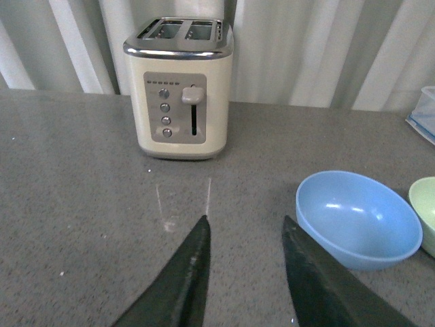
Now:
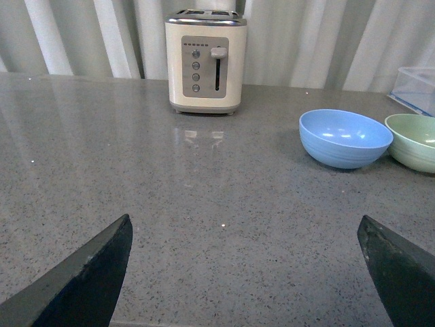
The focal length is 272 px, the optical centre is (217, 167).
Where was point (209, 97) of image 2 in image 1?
[185, 143]
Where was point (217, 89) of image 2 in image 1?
[194, 134]
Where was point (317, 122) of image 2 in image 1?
[320, 189]
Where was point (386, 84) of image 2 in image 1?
[405, 100]
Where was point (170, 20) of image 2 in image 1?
[129, 51]
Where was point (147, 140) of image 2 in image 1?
[103, 208]
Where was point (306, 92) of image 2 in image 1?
[309, 115]
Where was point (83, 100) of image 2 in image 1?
[39, 132]
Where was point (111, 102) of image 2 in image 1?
[72, 135]
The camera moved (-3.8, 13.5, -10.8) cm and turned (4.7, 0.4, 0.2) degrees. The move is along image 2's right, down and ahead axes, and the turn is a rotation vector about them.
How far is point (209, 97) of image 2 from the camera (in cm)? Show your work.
Same point in image 1: (185, 143)
Lens distortion: small
With the camera's turn undone = (185, 143) rotated by (-4.7, -0.4, -0.2) degrees = (183, 165)
Shift in y = 165 - 97 = 68 px
Pixels from centre = 165 - 167 = -2 px
Depth = (focal length * move down - pixels from centre * move ahead) / shift = (272 * 13.5 - (-2) * (-10.8)) / 68 = (3672 - 21.6) / 68 = 3650.4 / 68 = 53.7 cm
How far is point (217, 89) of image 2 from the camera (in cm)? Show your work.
Same point in image 1: (194, 134)
Lens distortion: small
With the camera's turn undone = (194, 134) rotated by (-4.7, -0.4, -0.2) degrees = (192, 157)
Shift in y = 157 - 89 = 68 px
Pixels from centre = 157 - 167 = -10 px
Depth = (focal length * move down - pixels from centre * move ahead) / shift = (272 * 13.5 - (-10) * (-10.8)) / 68 = (3672 - 108) / 68 = 3564 / 68 = 52.4 cm
